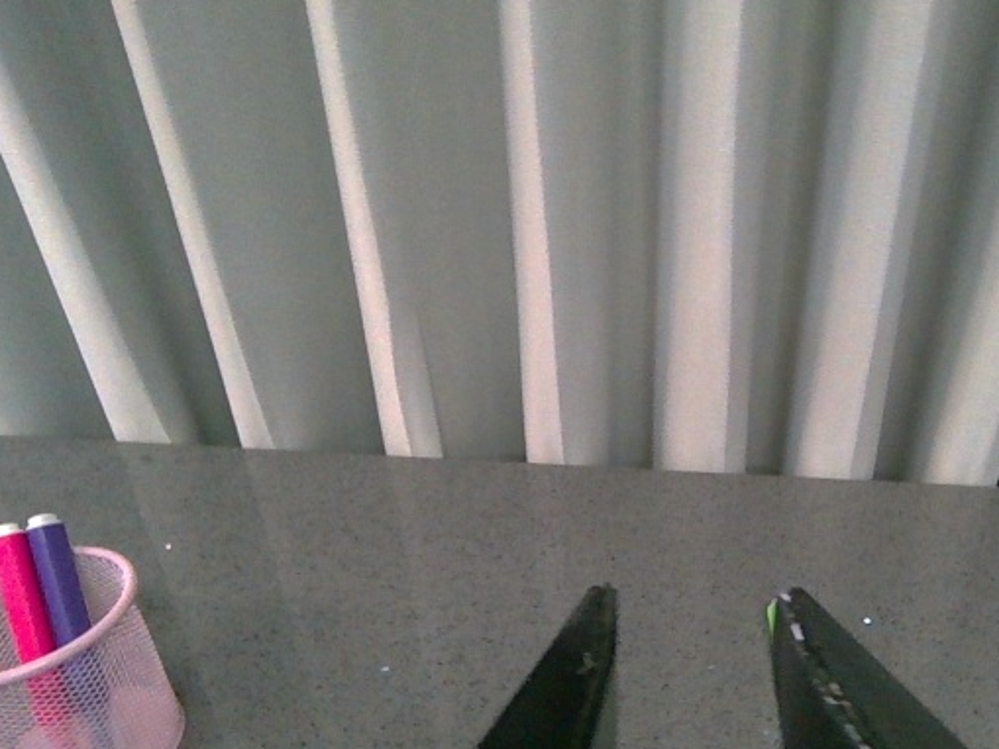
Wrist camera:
<question>Left/right offset of the cup near 83,708 with respect to the end effector in cm?</question>
<answer>Left: 23.8 centimetres.</answer>
<question>Distance of the cup near 83,708 from the lens in cm?</question>
<answer>About 33.4 centimetres.</answer>
<question>Vertically, in the tool's frame, how far is it from the tool tip's line to the cup near 83,708 in cm?</question>
<answer>Down: 20.0 centimetres.</answer>
